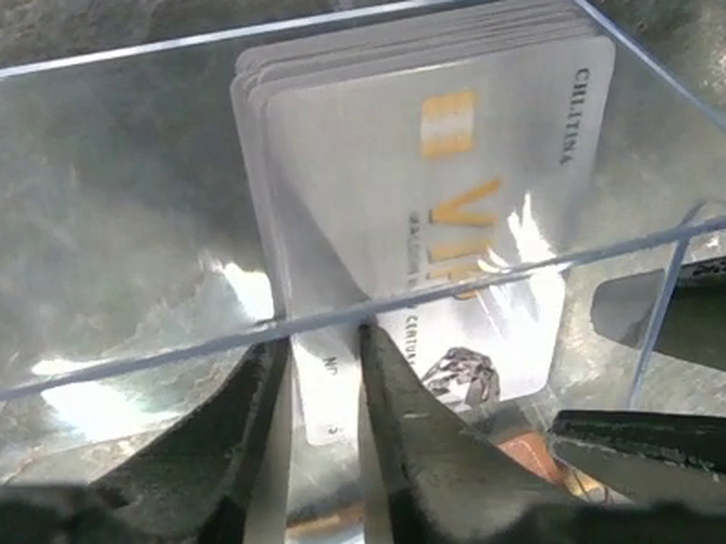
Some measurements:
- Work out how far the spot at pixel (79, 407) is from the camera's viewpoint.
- Estimated at 6.7 inches.
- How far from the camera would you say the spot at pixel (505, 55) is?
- 4.6 inches or so.
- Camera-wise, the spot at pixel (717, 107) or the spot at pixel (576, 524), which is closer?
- Pretty sure it's the spot at pixel (576, 524).
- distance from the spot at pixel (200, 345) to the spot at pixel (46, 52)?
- That's roughly 2.6 inches.
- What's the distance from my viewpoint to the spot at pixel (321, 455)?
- 8.0 inches from the camera.
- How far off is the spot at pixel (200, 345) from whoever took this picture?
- Estimated at 6.2 inches.
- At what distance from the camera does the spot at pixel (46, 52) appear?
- Close to 4.5 inches.
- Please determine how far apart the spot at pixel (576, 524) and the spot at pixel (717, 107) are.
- Looks like 5.8 inches.
